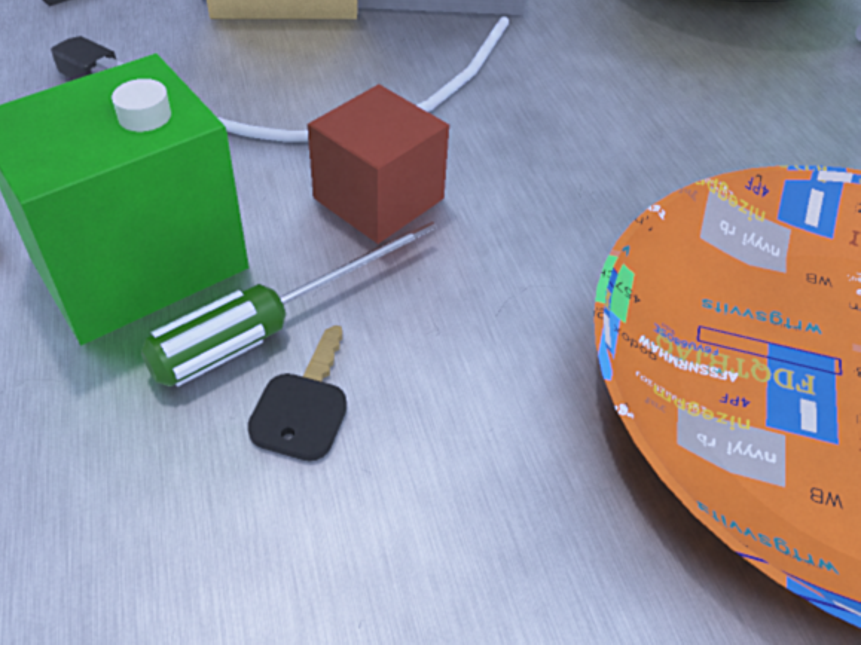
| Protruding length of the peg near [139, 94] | 0.8 cm |
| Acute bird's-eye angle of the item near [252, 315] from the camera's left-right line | 38° |
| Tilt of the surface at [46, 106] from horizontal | 0° |
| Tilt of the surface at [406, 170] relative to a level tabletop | 90° |
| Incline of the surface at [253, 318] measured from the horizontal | 53° |
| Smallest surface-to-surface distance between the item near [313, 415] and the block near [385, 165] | 4.2 cm |
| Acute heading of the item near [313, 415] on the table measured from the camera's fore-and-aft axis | 13° |
